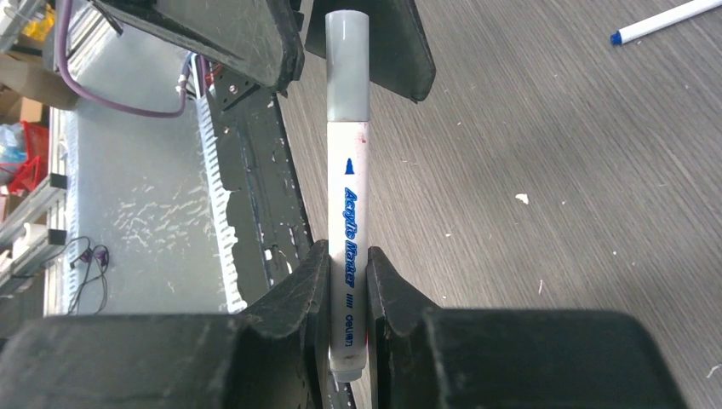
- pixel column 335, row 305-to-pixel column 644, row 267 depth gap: 4.5 inches
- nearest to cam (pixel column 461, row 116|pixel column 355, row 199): pixel column 355, row 199
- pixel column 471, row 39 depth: 12.6 inches
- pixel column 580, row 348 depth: 1.3 inches
